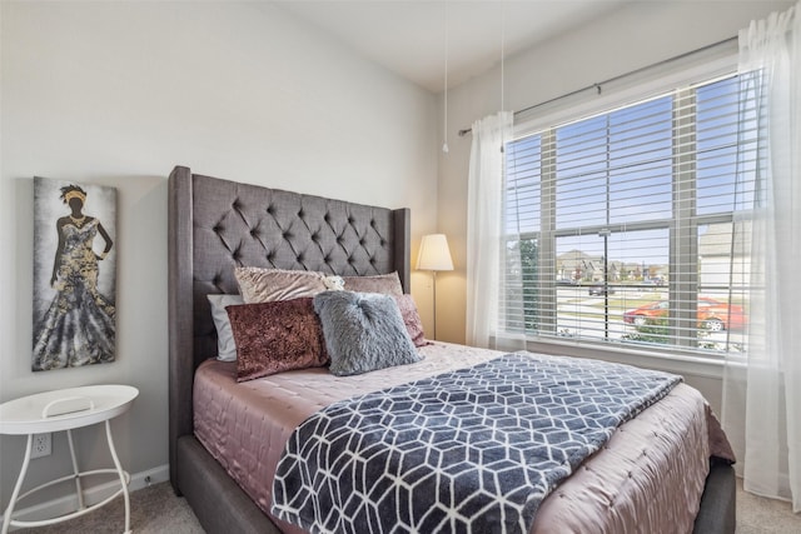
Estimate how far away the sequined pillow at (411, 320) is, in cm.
231.4
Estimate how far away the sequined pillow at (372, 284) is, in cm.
246.7
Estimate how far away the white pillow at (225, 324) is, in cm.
186.7
